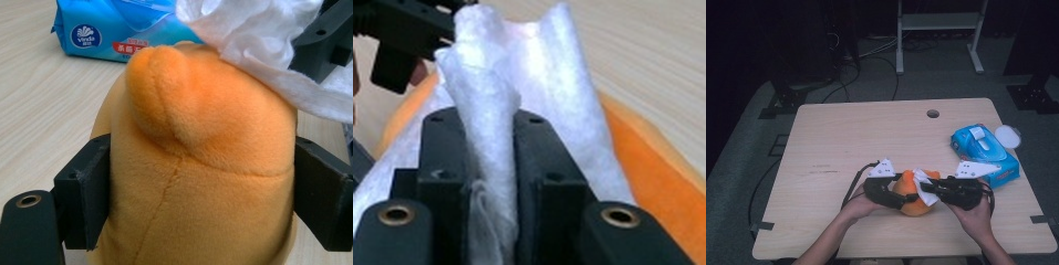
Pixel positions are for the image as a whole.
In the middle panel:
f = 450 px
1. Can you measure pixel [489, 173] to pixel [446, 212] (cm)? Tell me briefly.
Just about 1.9 cm.
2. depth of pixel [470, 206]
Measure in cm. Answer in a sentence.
I'd estimate 8.6 cm.
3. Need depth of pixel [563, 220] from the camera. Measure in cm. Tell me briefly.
Somewhere near 7.7 cm.
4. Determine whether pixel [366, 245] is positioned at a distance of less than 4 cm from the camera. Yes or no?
no
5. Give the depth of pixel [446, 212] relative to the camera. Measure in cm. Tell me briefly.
Somewhere near 7.2 cm.
